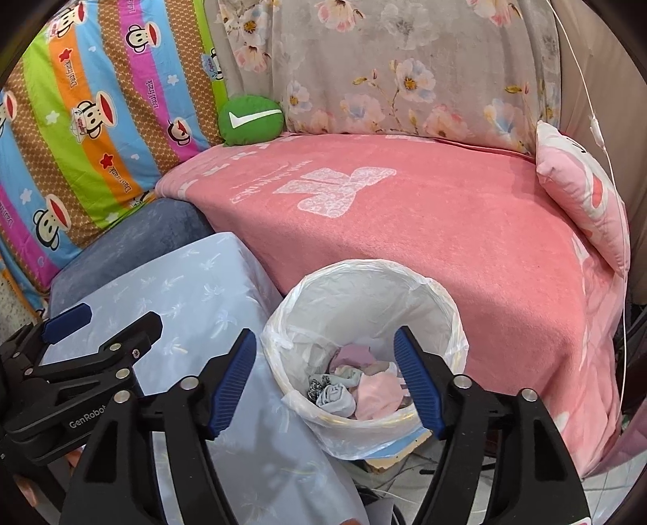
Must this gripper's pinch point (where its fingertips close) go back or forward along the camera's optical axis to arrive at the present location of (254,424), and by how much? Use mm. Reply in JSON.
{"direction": "forward", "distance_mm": 101}

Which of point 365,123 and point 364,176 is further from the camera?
point 365,123

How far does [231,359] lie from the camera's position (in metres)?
0.089

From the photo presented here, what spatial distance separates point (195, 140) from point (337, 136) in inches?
28.17

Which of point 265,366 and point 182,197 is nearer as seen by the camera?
point 265,366

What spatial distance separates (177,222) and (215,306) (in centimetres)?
55.6

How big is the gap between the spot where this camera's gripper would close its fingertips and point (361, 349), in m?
0.367

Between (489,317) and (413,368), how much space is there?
28.3 centimetres

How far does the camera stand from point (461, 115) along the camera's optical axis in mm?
647

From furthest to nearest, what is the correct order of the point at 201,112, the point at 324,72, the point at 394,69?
the point at 201,112 > the point at 324,72 > the point at 394,69

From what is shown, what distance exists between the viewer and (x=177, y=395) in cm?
6.5

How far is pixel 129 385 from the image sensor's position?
7.0 cm

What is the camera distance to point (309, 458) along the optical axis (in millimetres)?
199

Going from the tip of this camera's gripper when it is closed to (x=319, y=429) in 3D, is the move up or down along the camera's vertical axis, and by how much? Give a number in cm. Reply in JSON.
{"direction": "down", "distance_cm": 13.0}

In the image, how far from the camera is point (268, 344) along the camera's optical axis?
0.291 metres

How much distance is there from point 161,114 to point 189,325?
105.4cm

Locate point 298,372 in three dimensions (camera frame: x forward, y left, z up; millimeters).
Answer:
(359, 41, -154)

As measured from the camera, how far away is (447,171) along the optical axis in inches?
22.00

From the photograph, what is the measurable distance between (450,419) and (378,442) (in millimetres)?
231

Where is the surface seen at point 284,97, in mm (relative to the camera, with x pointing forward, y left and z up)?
(1030, 204, 875)

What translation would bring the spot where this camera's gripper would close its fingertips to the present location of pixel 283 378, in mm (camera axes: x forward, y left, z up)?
(133, 49, -84)

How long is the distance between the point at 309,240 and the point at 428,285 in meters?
0.228

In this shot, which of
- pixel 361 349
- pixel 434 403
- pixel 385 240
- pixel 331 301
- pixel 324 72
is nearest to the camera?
pixel 434 403

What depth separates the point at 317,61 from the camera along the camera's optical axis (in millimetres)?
785

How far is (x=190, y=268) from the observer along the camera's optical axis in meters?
0.468

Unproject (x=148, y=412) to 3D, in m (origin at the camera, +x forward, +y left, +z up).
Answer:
(0.060, 0.061, -0.049)

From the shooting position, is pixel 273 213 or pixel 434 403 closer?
pixel 434 403
